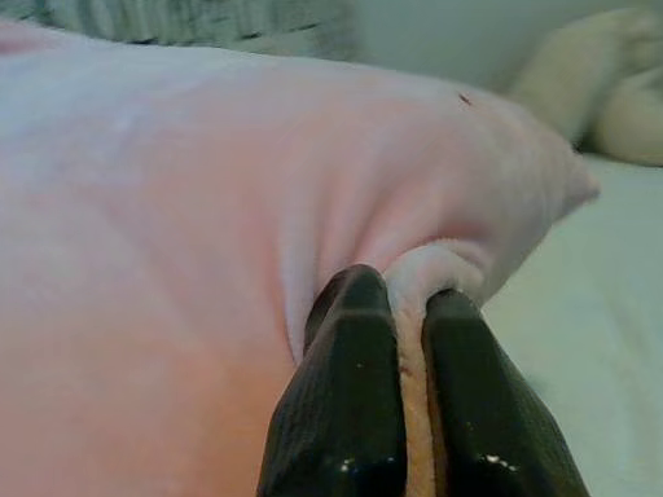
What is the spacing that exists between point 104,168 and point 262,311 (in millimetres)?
67

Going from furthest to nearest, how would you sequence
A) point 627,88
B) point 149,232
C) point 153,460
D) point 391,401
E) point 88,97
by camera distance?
point 627,88 → point 88,97 → point 149,232 → point 153,460 → point 391,401

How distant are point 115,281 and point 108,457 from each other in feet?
0.130

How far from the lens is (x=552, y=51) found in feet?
3.063

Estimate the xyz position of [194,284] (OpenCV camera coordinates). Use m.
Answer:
(-0.028, 0.007, 0.111)

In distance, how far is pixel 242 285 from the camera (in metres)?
0.108

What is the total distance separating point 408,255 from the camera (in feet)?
0.310

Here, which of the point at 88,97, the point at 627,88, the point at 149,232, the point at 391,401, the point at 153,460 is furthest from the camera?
the point at 627,88

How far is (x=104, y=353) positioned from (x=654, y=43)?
3.516 ft

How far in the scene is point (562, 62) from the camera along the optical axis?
90.1cm

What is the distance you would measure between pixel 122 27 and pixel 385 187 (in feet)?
1.806

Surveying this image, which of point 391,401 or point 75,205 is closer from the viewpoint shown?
point 391,401

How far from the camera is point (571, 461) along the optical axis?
0.199ft

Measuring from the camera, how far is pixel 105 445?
0.087 meters

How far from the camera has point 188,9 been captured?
0.688 meters

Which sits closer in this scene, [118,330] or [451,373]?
[451,373]

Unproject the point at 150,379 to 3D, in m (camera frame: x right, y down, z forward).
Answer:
(-0.033, 0.024, 0.096)

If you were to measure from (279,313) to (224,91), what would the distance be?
0.079 metres

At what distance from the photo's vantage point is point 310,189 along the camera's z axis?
0.385ft

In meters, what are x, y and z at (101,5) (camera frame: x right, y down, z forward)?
(-0.230, -0.243, 0.535)

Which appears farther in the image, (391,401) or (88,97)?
(88,97)

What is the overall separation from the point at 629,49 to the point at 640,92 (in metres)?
0.076

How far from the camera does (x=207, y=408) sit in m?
0.092
